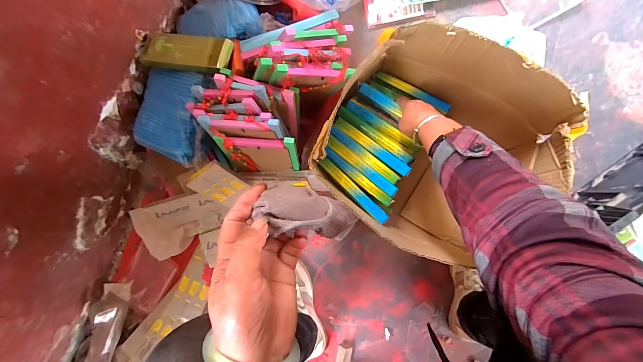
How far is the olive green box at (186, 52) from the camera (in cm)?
59.6
